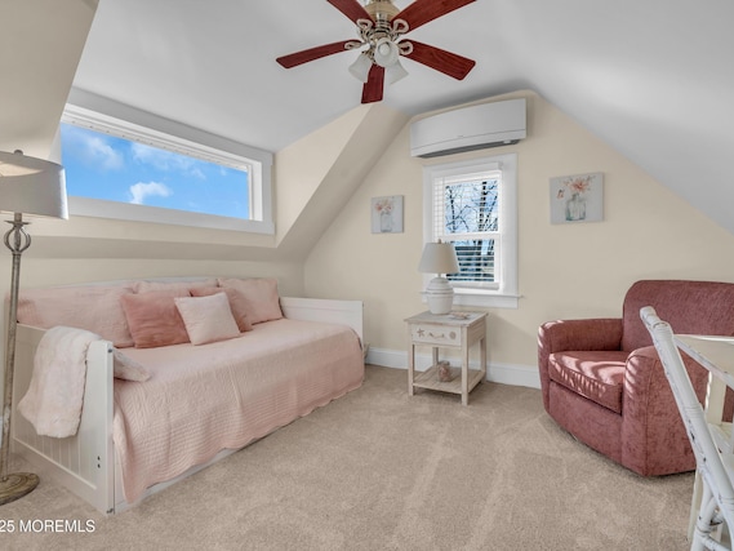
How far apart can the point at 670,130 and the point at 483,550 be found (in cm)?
200

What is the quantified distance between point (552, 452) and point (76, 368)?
2327 mm

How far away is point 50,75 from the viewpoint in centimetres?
183

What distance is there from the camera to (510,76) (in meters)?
2.74

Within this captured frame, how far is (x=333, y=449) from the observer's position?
211cm

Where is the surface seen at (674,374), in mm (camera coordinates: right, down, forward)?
(680, 219, 822)

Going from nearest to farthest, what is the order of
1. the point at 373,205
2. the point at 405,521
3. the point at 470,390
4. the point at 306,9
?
the point at 405,521, the point at 306,9, the point at 470,390, the point at 373,205

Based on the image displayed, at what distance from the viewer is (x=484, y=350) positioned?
3138 millimetres

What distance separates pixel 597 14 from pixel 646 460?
1.85m

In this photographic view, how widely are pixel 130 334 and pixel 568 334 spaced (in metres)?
2.78

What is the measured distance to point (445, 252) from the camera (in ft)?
9.65

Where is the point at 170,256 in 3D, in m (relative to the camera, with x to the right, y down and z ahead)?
(-1.55, -0.15, 3.09)

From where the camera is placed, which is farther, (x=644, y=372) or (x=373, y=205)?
(x=373, y=205)

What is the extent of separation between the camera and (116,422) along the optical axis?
1609 mm

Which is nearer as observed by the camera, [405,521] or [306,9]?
[405,521]

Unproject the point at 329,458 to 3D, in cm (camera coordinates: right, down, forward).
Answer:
(-19, 96, 201)

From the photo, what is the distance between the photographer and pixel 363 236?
151 inches

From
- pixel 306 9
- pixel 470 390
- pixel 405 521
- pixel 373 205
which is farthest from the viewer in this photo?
pixel 373 205

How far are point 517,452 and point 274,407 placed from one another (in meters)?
1.41

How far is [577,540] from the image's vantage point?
1374mm

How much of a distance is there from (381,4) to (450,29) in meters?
0.86

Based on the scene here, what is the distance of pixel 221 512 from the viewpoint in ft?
5.25

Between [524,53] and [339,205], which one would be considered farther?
[339,205]
